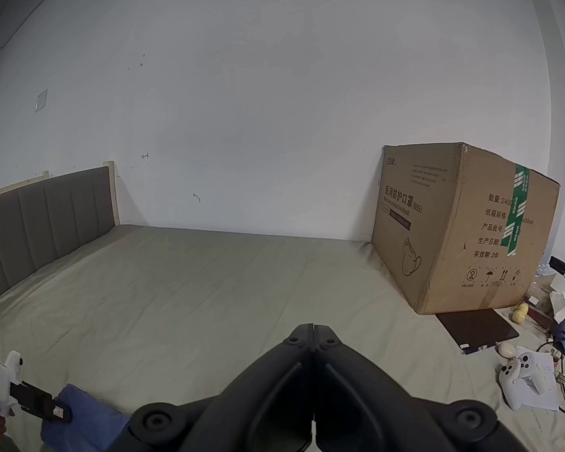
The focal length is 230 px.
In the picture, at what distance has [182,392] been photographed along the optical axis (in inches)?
12.49

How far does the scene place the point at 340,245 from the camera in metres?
1.040

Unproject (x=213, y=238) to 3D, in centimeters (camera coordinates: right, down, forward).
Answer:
(-33.0, 5.8, 104.6)

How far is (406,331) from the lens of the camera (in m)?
0.480

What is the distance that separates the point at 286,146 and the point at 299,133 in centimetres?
8.6

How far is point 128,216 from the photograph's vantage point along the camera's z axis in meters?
1.199

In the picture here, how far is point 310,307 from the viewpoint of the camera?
0.591m

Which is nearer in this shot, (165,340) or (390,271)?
(165,340)

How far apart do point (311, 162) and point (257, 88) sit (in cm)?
44.5

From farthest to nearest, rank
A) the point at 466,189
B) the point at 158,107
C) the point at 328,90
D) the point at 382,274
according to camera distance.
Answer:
the point at 158,107 > the point at 328,90 > the point at 382,274 > the point at 466,189

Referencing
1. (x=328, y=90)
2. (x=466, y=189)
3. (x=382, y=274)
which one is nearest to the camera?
(x=466, y=189)

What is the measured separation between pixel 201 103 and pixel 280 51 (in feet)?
1.502

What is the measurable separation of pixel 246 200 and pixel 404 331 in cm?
89.5

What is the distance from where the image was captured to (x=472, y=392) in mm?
264

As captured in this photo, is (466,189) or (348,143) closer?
(466,189)

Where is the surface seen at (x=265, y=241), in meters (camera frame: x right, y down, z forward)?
(-0.081, 0.070, 1.042)

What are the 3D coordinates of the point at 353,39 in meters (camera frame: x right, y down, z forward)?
(0.308, -0.906, 0.816)

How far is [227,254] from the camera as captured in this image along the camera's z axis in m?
0.884

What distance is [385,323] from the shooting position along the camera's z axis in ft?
1.695

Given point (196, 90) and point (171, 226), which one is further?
point (171, 226)

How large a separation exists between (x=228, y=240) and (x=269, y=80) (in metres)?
0.777

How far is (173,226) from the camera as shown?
3.906 feet

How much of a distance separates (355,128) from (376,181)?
279 millimetres
